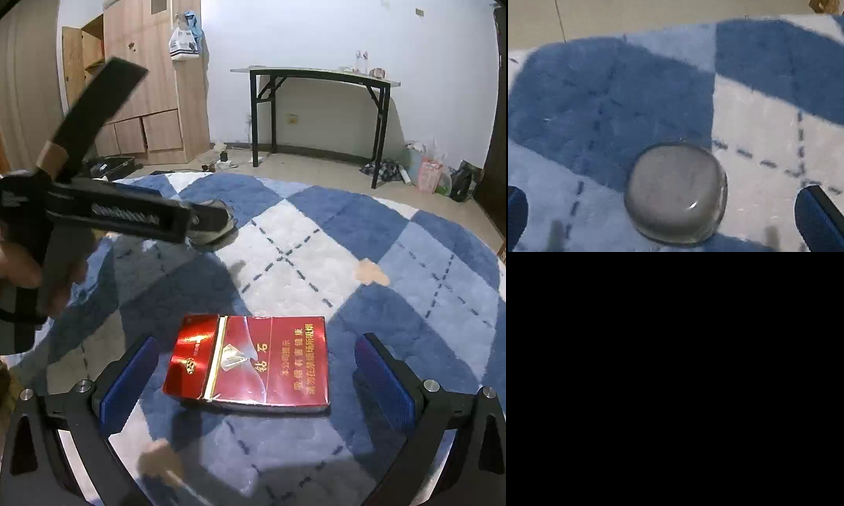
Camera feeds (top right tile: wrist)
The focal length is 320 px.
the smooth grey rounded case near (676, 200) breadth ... 5.0 centimeters
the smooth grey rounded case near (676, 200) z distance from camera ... 13.8 centimeters
